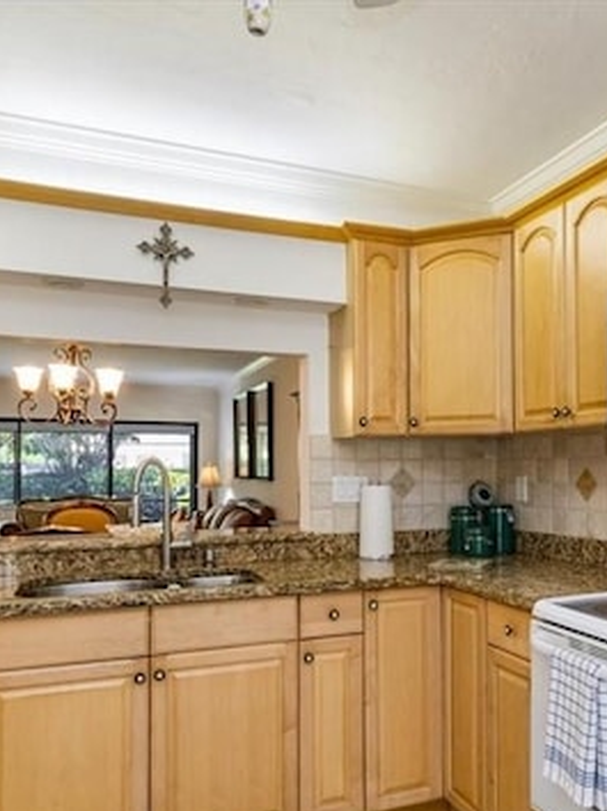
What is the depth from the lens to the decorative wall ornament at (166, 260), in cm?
242.8
